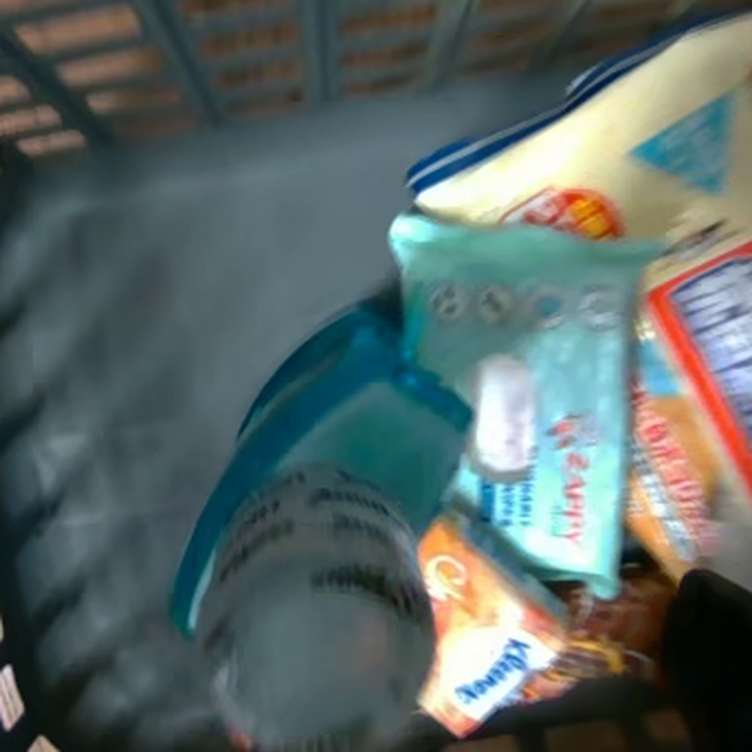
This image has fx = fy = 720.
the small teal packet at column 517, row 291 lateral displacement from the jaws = Right by 2.5 inches.
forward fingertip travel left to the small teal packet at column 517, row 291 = 5.6 inches.
